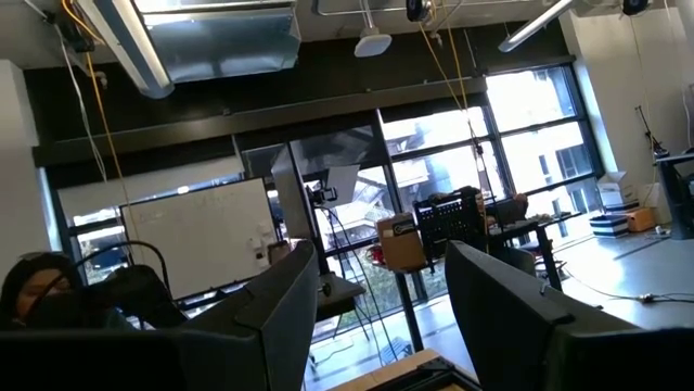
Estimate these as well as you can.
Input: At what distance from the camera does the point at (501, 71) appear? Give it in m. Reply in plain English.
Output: Close to 4.52m.
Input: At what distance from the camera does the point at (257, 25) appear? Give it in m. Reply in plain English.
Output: Close to 2.76m.
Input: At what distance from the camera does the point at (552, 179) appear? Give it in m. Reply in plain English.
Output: Close to 4.70m.
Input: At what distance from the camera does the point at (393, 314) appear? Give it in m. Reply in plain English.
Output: Close to 3.58m.
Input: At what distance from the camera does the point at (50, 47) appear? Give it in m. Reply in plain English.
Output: Close to 2.82m.
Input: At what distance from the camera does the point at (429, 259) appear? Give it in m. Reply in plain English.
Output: Close to 2.37m.
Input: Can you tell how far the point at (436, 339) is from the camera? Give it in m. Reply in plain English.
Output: Depth: 2.84m.
